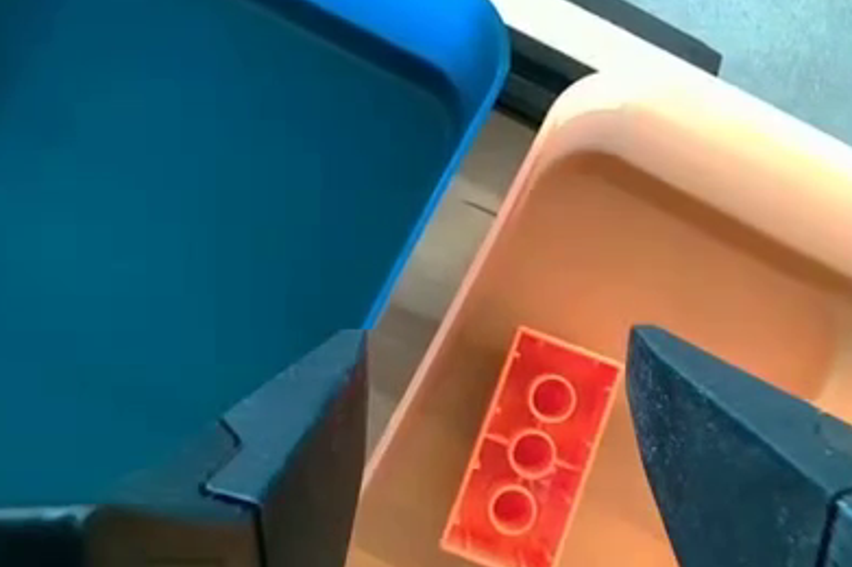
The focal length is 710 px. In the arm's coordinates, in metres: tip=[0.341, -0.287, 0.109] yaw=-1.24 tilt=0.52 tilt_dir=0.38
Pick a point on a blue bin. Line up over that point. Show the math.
Blue bin: pixel (112, 92)
Spot straight below the gripper: (481, 352)
Error right in the image ~ -0.121 m
Error up in the image ~ 0.084 m
Image right, in the arm's axes = (cos(yaw), sin(yaw)) = (cos(-1.24), sin(-1.24)) = (0.325, -0.946)
Image up, in the arm's axes = (-sin(yaw), cos(yaw)) = (0.946, 0.325)
Move = error right * image right + error up * image up = -0.121 * (0.325, -0.946) + 0.084 * (0.946, 0.325) = (0.040, 0.142) m
Goal = tip + move = (0.341, -0.287) + (0.040, 0.142) = (0.381, -0.145) m
Length of the move = sqrt(0.040**2 + 0.142**2) = 0.148 m
Already lined up (within 0.02 m)? 0.148 >= 0.02, so no
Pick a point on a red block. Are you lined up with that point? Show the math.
Red block: pixel (558, 384)
Spot straight below the gripper: (481, 352)
Error right in the image ~ 0.022 m
Error up in the image ~ -0.010 m
Image right, in the arm's axes = (cos(yaw), sin(yaw)) = (cos(-1.24), sin(-1.24)) = (0.325, -0.946)
Image up, in the arm's axes = (-sin(yaw), cos(yaw)) = (0.946, 0.325)
Move = error right * image right + error up * image up = 0.022 * (0.325, -0.946) + (-0.010) * (0.946, 0.325) = (-0.002, -0.024) m
Goal = tip + move = (0.341, -0.287) + (-0.002, -0.024) = (0.339, -0.311) m
Length of the move = sqrt((-0.002)**2 + (-0.024)**2) = 0.024 m
Lined up (within 0.02 m)? 0.024 >= 0.02, so no
